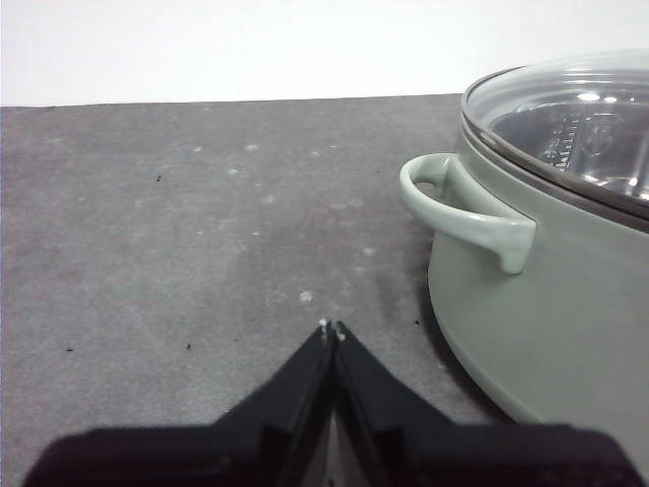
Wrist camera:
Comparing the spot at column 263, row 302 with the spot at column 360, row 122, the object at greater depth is the spot at column 360, row 122.
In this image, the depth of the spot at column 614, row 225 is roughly 6 in.
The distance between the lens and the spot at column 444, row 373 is 11 in.
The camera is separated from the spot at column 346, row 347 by 4 in.
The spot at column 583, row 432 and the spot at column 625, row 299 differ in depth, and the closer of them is the spot at column 583, row 432.
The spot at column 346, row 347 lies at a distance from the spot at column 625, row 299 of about 4 in.
